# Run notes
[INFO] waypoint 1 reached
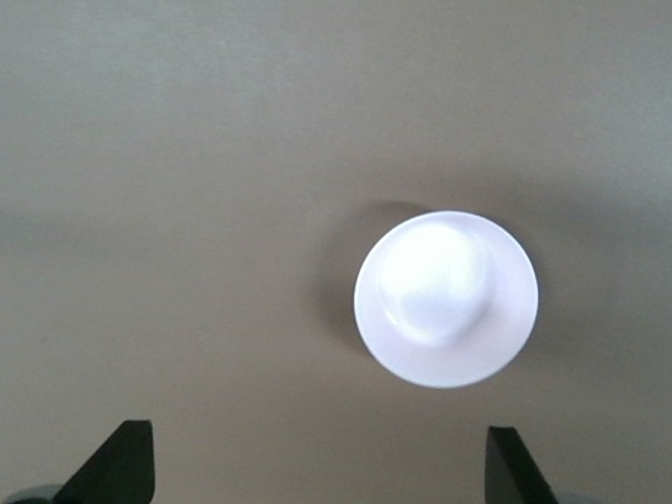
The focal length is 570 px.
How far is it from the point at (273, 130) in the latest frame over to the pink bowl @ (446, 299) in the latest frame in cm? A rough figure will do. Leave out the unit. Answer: 17
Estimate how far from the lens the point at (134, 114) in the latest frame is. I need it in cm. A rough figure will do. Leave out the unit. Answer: 39
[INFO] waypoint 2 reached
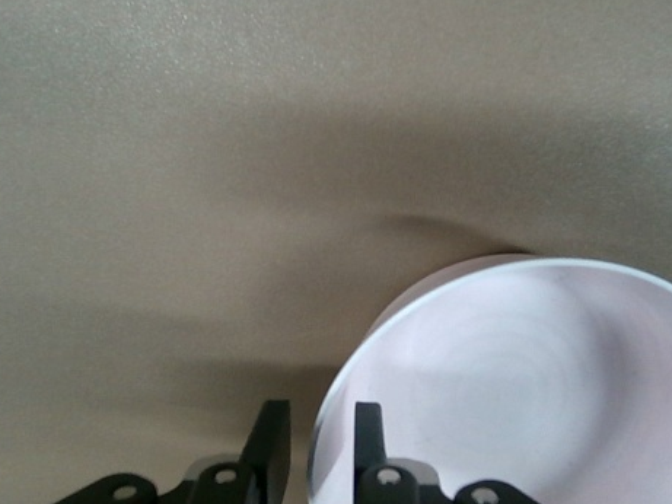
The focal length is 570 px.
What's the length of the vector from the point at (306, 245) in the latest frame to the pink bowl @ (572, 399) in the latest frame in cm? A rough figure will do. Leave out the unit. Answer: 10
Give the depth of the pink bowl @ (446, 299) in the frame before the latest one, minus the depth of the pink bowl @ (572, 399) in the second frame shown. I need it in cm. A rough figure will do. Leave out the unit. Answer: 22
